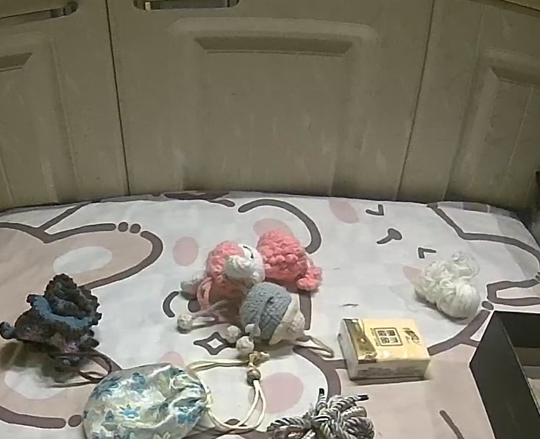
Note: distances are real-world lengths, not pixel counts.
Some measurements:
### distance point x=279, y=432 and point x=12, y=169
about 47.8 cm

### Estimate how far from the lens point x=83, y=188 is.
about 67.2 cm

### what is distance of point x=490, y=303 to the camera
about 58.4 cm

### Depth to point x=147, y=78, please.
about 60.1 cm

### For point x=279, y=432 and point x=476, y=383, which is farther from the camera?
point x=476, y=383

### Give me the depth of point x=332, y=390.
about 45.9 cm

